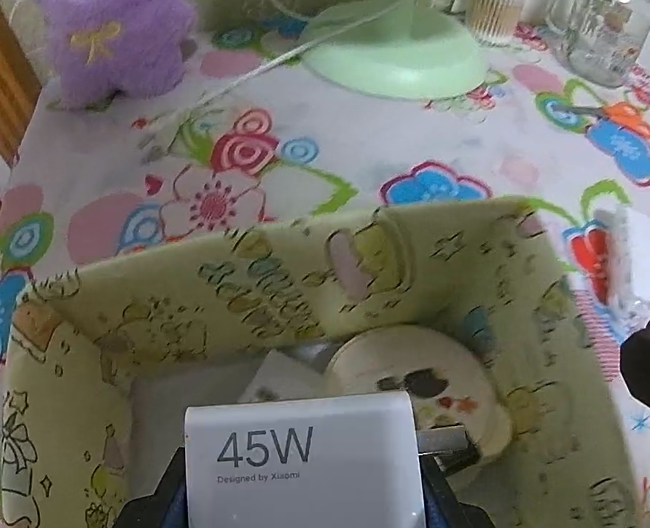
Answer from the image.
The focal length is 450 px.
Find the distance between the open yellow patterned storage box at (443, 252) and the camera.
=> Roughly 16.9 cm.
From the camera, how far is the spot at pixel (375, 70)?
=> Roughly 34.6 cm.
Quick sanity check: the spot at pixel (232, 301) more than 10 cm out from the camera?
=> Yep.
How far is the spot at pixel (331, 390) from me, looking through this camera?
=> Roughly 18.0 cm.
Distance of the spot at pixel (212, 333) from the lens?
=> Roughly 18.0 cm.
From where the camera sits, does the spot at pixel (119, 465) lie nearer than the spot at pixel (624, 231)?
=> Yep.
